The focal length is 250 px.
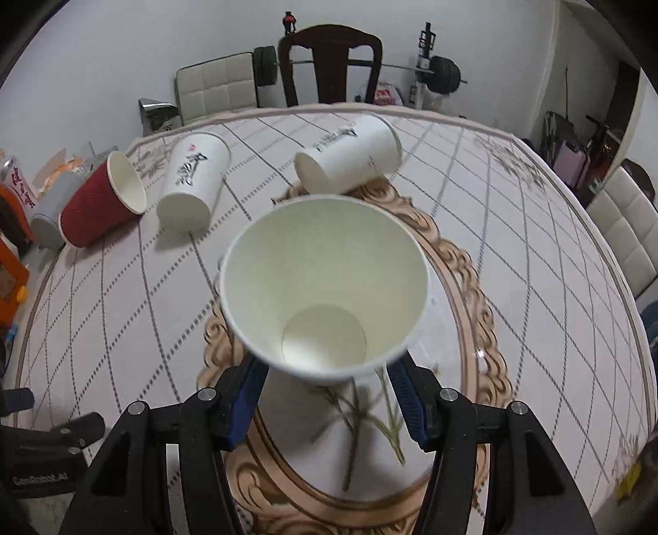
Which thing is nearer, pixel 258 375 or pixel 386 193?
pixel 258 375

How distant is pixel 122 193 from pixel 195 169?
129 millimetres

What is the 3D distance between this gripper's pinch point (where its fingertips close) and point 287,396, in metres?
0.044

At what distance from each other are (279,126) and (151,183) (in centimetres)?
22.0

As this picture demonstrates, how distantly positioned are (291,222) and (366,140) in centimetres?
15.5

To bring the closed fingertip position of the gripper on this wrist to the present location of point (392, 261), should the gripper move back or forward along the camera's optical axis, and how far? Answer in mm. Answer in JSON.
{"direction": "back", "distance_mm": 29}

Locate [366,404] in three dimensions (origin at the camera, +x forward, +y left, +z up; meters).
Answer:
(0.138, -0.024, -0.075)

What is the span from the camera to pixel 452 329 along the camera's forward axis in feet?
0.538

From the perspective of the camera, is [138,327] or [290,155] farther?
[290,155]

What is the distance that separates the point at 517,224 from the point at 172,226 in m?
0.377

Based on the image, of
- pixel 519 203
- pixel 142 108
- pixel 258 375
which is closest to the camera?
pixel 258 375

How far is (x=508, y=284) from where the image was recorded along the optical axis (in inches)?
7.31

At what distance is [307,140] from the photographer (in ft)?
1.044

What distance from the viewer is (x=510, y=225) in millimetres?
230

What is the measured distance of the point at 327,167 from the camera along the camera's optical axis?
20.0 centimetres

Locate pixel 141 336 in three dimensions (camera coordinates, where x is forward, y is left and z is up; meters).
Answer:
(0.158, 0.147, -0.045)

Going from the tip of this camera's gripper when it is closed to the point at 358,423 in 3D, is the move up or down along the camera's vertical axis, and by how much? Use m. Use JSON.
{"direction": "down", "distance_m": 0.048}

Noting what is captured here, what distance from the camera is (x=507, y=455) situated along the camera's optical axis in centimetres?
4.6

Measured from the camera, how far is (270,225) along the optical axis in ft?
0.316

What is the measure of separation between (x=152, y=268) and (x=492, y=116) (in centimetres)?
299.7

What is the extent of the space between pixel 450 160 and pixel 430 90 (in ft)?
5.994

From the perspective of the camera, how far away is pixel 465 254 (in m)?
0.203

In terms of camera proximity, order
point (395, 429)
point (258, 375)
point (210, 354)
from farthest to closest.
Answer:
point (210, 354), point (395, 429), point (258, 375)

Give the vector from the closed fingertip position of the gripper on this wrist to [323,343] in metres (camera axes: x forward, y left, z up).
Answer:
(0.021, 0.003, -0.002)

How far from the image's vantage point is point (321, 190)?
223 millimetres

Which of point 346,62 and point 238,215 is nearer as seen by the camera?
point 238,215

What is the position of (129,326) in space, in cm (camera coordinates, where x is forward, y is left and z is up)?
(16.2, 16.5, -3.9)
